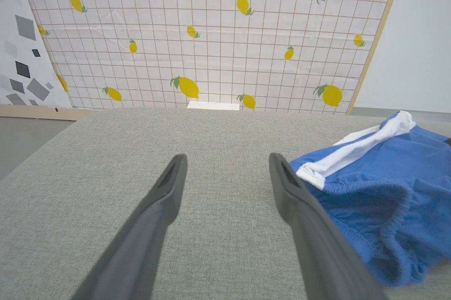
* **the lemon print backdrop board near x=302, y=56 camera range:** 30.2in
